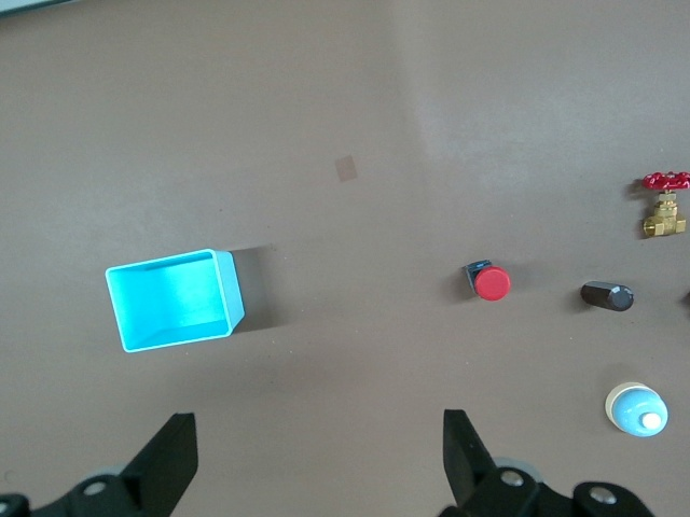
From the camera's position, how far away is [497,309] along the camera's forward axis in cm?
53.9

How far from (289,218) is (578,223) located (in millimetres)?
367

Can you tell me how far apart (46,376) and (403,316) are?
0.528 m

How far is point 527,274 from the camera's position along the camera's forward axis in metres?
0.531

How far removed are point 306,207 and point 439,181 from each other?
0.174m

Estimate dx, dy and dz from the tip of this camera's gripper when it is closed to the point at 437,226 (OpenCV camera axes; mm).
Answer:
(124, -109, 371)

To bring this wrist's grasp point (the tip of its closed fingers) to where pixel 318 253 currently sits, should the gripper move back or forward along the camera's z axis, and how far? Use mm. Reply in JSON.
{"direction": "forward", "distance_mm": 389}

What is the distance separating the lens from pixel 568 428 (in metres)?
0.545

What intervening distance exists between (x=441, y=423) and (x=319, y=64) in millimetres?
498

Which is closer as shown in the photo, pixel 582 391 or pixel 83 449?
pixel 582 391

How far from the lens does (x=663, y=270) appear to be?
1.689 ft

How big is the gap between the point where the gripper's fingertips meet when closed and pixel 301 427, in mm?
451

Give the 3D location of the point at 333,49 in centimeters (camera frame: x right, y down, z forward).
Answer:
(-1.9, -27.1, 52.5)

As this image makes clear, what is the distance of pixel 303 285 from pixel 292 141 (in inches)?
7.46

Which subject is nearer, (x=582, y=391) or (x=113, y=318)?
(x=582, y=391)

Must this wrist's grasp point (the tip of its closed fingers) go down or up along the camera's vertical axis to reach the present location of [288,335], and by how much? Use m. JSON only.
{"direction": "down", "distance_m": 0.036}

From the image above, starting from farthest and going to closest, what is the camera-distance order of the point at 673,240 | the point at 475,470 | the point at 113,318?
1. the point at 113,318
2. the point at 673,240
3. the point at 475,470

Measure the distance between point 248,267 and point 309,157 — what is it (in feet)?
0.549

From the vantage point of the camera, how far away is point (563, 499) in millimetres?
104

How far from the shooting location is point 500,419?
553 mm

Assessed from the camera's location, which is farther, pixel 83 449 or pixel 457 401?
pixel 83 449

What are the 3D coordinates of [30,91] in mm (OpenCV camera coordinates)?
(-434, -236, 567)

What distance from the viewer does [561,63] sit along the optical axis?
50.2cm

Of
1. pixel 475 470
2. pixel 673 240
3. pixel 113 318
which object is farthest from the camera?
pixel 113 318

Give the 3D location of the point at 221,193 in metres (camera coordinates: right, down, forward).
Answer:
(-0.169, -0.093, 0.557)

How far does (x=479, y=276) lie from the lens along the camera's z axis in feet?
1.518

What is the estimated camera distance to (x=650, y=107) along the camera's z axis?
49.7 centimetres
